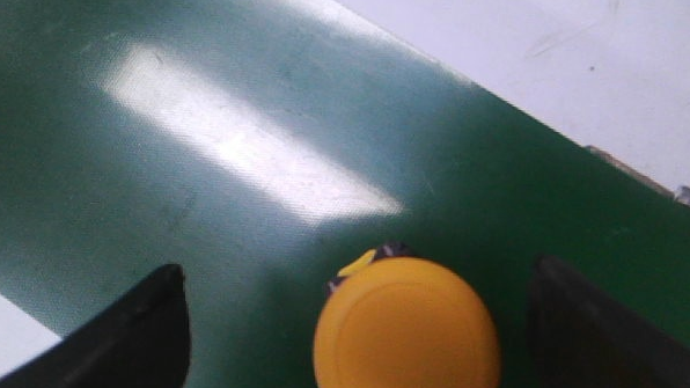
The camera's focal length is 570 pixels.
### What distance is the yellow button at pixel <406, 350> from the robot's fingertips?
1.1 cm

